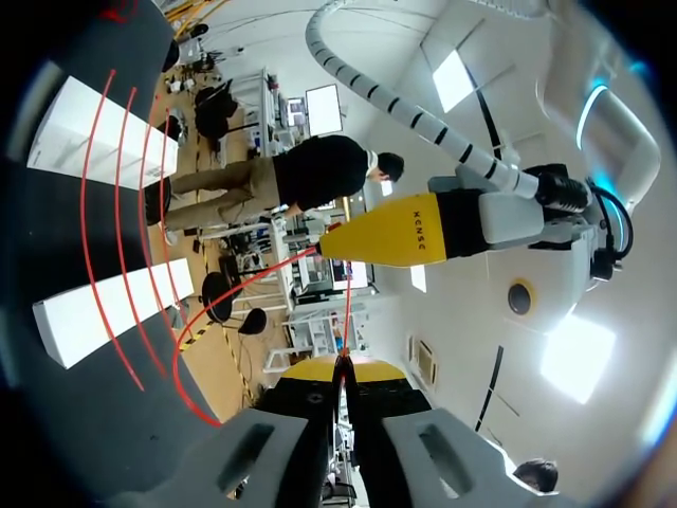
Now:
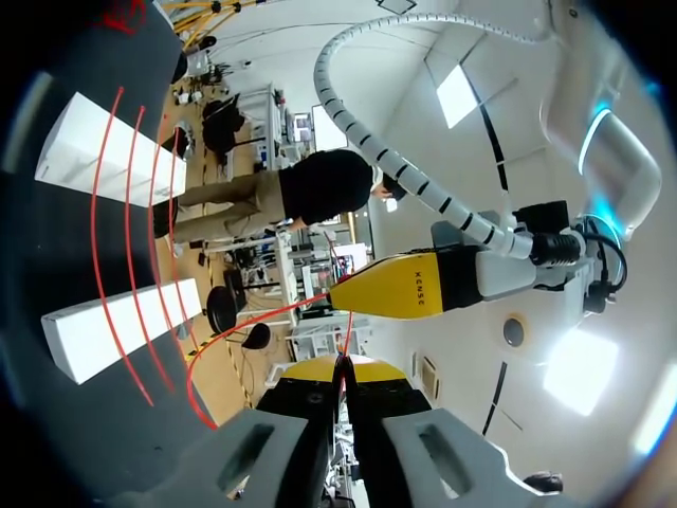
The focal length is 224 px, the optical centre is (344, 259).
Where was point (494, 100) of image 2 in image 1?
[491, 85]
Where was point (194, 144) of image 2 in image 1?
[186, 131]
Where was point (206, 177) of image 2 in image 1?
[200, 164]
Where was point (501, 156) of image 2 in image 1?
[498, 140]
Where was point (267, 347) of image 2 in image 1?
[263, 333]
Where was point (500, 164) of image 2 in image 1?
[497, 148]
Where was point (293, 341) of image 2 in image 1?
[290, 326]
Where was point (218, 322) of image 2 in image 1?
[214, 308]
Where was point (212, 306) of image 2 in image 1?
[207, 292]
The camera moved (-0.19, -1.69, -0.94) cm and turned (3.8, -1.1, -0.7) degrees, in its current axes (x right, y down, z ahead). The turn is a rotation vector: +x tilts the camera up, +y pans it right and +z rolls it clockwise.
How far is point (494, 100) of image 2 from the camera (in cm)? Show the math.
Match in image 1: (491, 85)
Lens distortion: too large to triangulate
Depth ≈ 124.0 cm
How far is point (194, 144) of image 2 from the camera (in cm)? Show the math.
Match in image 1: (186, 131)
Lens distortion: too large to triangulate
Depth ≈ 149.1 cm
